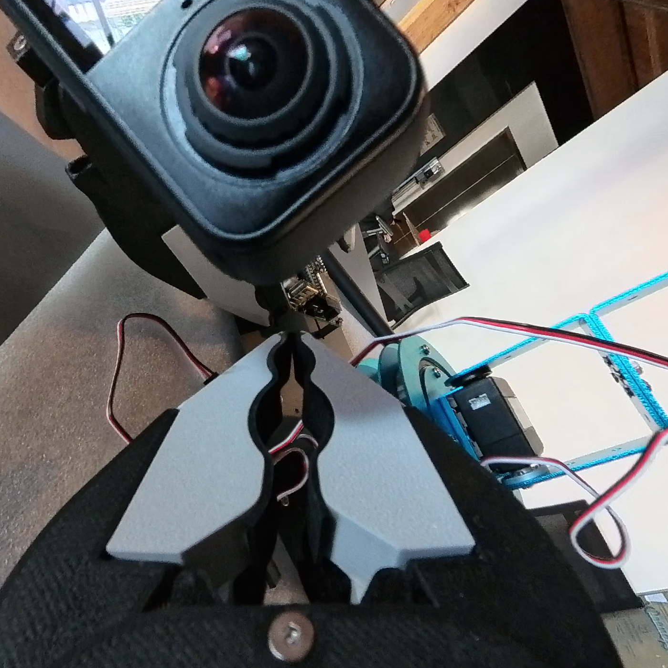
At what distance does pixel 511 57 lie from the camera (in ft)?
16.086

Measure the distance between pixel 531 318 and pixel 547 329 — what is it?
274.2 cm

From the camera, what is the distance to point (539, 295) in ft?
8.857

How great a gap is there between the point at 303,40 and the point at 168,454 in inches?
2.97

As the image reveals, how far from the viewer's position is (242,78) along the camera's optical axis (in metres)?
0.055

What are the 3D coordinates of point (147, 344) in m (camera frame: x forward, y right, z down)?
(0.162, -0.082, 0.006)

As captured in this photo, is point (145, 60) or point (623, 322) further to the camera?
point (623, 322)

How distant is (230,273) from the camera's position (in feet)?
0.214

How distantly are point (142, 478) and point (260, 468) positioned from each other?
2.4 cm

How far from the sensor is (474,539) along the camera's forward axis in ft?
0.215

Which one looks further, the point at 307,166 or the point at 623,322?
the point at 623,322

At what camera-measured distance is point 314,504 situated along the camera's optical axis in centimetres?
7.3

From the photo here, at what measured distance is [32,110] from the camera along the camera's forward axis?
13.2cm

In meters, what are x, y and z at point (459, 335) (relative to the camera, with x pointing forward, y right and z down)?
(2.911, 0.896, 0.038)

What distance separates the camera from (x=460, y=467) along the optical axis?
0.080 meters

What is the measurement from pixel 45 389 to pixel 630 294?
0.218 m

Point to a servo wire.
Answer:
(288, 453)
